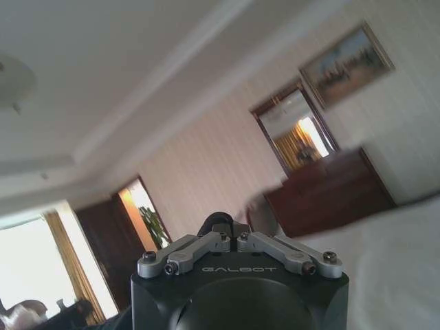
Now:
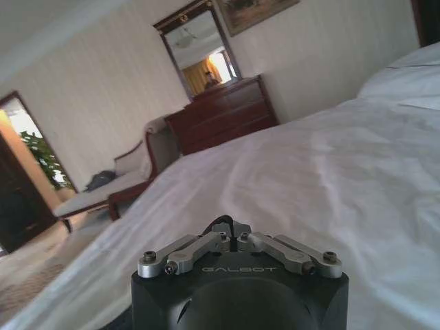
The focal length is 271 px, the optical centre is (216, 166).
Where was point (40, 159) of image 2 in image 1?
[152, 230]
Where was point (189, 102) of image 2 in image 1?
[286, 177]
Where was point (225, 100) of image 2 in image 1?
[325, 174]
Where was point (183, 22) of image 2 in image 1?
[275, 103]
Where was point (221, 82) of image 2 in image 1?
[316, 152]
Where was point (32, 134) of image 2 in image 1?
[147, 209]
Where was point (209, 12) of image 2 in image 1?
[299, 91]
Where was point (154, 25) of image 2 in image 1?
[249, 110]
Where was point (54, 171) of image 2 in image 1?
[162, 239]
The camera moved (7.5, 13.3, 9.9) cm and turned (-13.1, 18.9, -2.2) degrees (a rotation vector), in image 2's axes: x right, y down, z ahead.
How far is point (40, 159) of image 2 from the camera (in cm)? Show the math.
Match in image 1: (152, 230)
Lens distortion: small
With the camera's turn undone = (152, 230) rotated by (13.1, -18.9, 2.2) degrees = (47, 166)
Disparity in x = 47 - 40 = 7 px, too small to triangulate
Depth by eye ≈ 451.7 cm
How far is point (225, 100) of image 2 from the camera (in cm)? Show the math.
Match in image 1: (325, 174)
Lens distortion: small
With the camera's turn undone = (325, 174) rotated by (13.1, -18.9, 2.2) degrees = (232, 115)
Disparity in y = 115 - 100 = 15 px
Pixels from centre = 115 - 166 = -51 px
Depth = (focal length · move down - pixels from centre · move ahead) / disparity = (271 · 13.3 - (-51) · 9.9) / 15 = (3604.3 - (-504.9)) / 15 = 4109.2 / 15 = 273.9 cm
